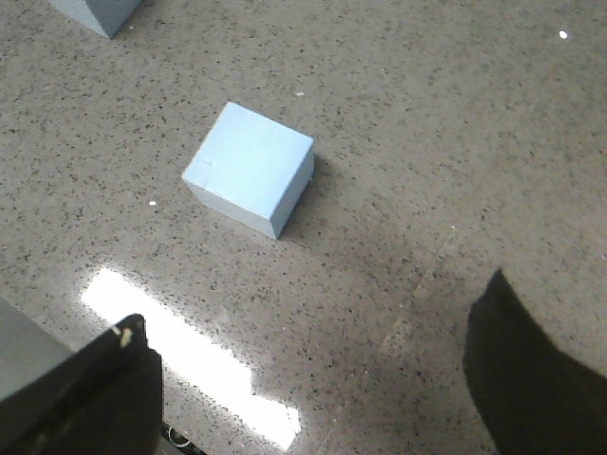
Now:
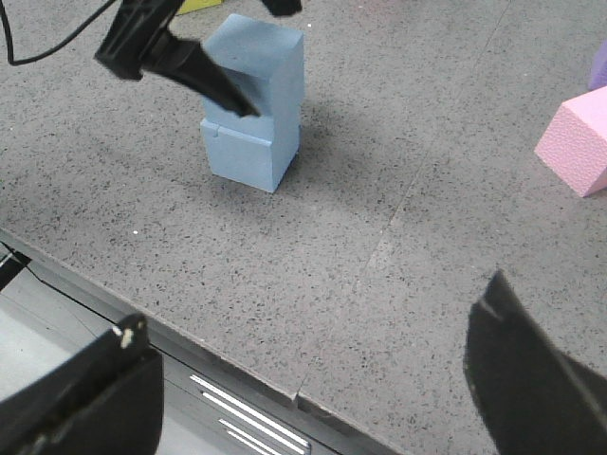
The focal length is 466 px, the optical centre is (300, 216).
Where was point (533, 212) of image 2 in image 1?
[593, 294]
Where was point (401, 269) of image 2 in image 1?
[418, 361]
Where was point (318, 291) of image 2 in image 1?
[318, 382]
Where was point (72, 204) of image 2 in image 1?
[40, 238]
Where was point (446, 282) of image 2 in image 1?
hidden
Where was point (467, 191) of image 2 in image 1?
[516, 256]
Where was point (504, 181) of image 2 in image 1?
[566, 243]
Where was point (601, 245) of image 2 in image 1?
out of view
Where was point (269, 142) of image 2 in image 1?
[269, 213]
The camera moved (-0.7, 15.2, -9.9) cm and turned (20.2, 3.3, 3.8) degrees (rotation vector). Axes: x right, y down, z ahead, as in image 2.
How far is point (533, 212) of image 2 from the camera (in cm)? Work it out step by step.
Match in image 1: (593, 294)
Lens distortion: small
Corrected for the turn = (593, 294) rotated by (-20.2, -3.3, -3.8) degrees = (600, 453)
Disparity in y = 453 - 212 = 241 px
Pixels from centre = 453 - 216 = 237 px
Depth = (focal length * move down - pixels from centre * move ahead) / disparity = (466 * 15.2 - 237 * (-9.9)) / 241 = (7083.2 - (-2346.3)) / 241 = 9429.5 / 241 = 39.1 cm
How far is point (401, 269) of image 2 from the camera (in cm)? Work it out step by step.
Match in image 1: (418, 361)
Lens distortion: small
Corrected for the turn = (418, 361) rotated by (-20.2, -3.3, -3.8) degrees = (427, 559)
Disparity in y = 559 - 269 = 290 px
Pixels from centre = 559 - 216 = 343 px
Depth = (focal length * move down - pixels from centre * move ahead) / disparity = (466 * 15.2 - 343 * (-9.9)) / 290 = (7083.2 - (-3395.7)) / 290 = 10478.9 / 290 = 36.1 cm
